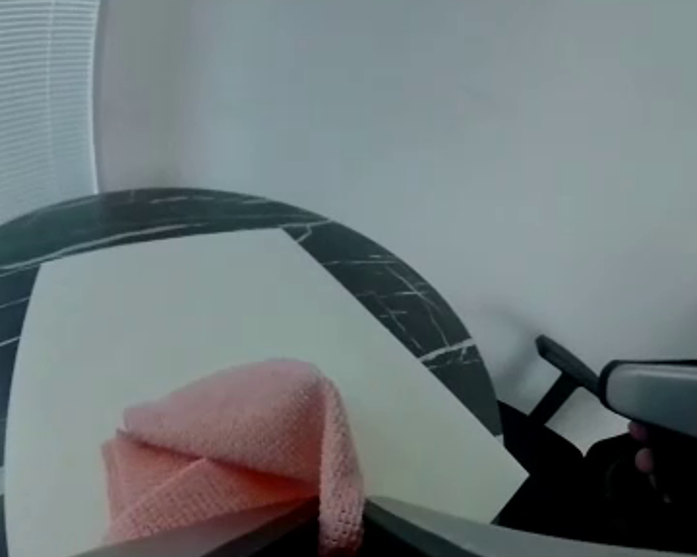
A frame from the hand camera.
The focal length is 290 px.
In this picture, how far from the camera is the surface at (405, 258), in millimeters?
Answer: 808
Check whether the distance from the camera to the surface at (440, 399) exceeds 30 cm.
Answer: No
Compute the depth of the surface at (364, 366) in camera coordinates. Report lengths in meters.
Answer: 0.176
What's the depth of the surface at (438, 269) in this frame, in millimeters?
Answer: 777
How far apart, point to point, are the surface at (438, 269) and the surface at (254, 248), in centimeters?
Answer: 59.7
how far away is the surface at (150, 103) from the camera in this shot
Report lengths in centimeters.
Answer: 95.3
